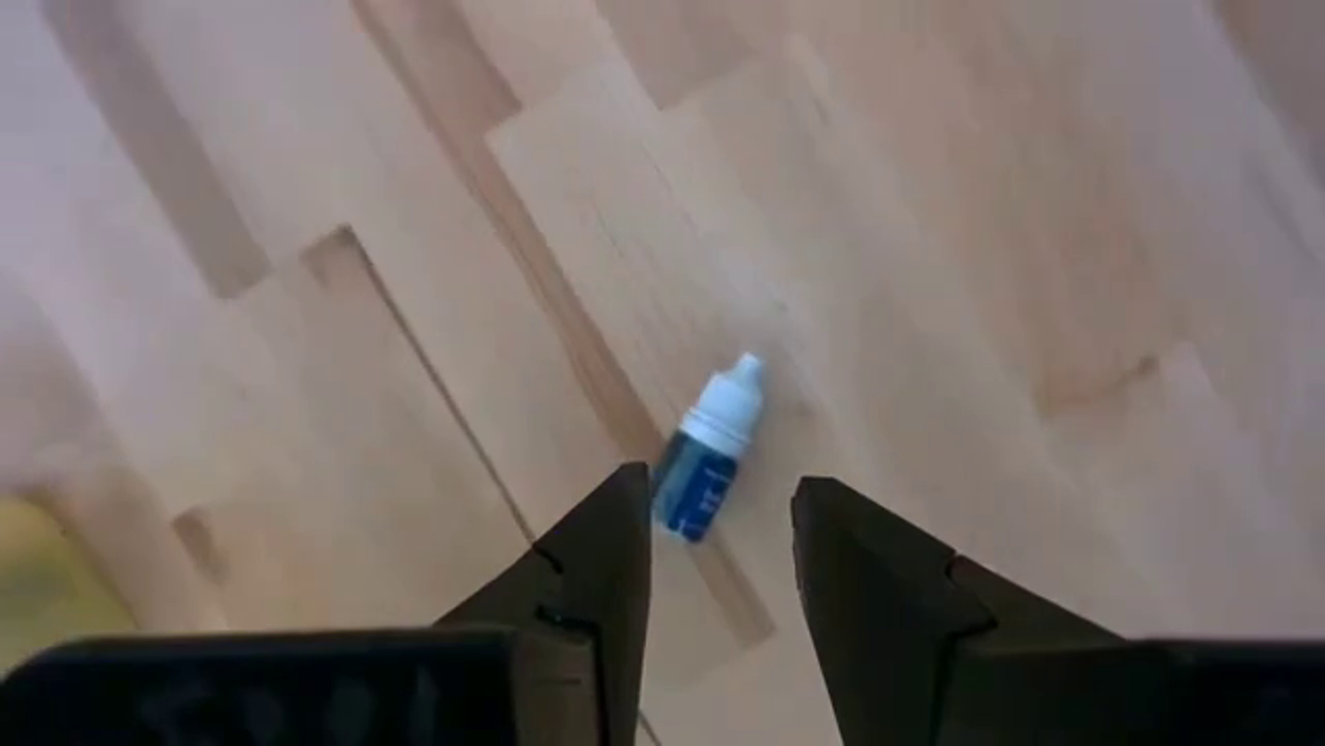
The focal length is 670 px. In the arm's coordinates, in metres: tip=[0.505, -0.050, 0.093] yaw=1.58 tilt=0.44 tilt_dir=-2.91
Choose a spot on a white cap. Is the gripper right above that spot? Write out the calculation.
White cap: at (719, 421)
Spot straight below the gripper: (734, 474)
Error right in the image: about -0.004 m
Error up in the image: about 0.013 m
Image right, in the arm's axes = (cos(yaw), sin(yaw)) = (cos(1.58), sin(1.58)) = (-0.009, 1.000)
Image up, in the arm's axes = (-sin(yaw), cos(yaw)) = (-1.000, -0.009)
Move = error right * image right + error up * image up = -0.004 * (-0.009, 1.000) + 0.013 * (-1.000, -0.009) = (-0.013, -0.004) m
Goal = tip + move = (0.505, -0.050) + (-0.013, -0.004) = (0.492, -0.054) m
Distance to move = sqrt((-0.013)^2 + (-0.004)^2) = 0.014 m
Lined up (within 0.02 m)? 0.014 < 0.02, so yes
